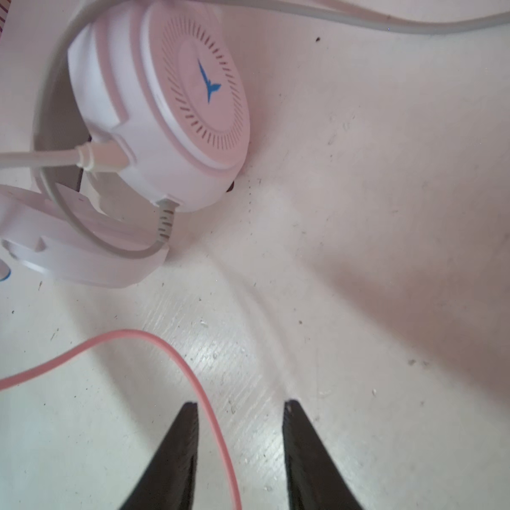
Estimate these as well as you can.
Prompt: Is the gripper going to be short of the white headset at (166, 111) even after moving 0.1 m in the direction it points? Answer yes or no.
Response: no

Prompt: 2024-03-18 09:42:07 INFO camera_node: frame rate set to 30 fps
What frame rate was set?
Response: 30 fps

Prompt: Should you shift left or right to be lined up with the white headset at (166, 111)?
Response: The white headset at (166, 111)? left.

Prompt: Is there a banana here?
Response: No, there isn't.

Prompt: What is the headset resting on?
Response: The headset is resting on a pale, scuffed surface.

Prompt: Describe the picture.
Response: A white headset with a blue logo lies on a pale, speckled surface near a grey cable and a pink cable, with two dark gripper fingers at the bottom edge.

